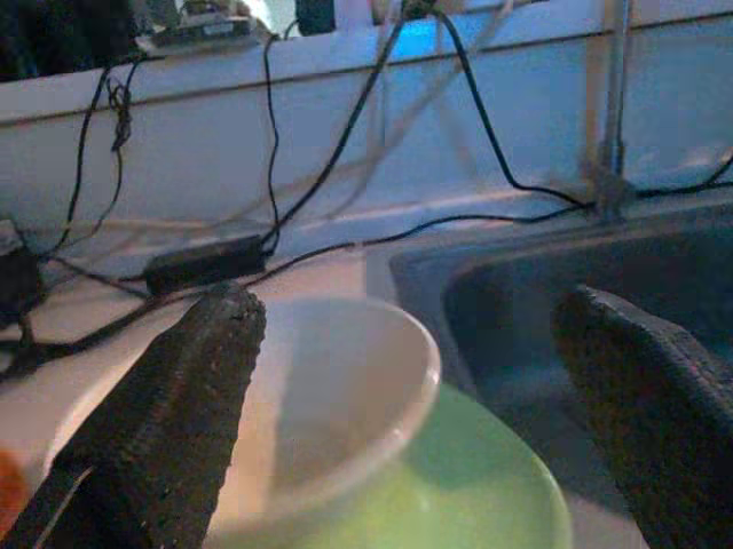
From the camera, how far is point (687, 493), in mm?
62 millimeters.
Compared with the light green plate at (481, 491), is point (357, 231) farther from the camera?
Yes.
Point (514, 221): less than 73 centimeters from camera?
Yes.
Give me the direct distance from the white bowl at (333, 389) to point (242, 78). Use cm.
37.5 centimeters.
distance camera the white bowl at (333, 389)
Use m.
0.243 meters.
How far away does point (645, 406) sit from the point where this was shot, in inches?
2.8 inches.
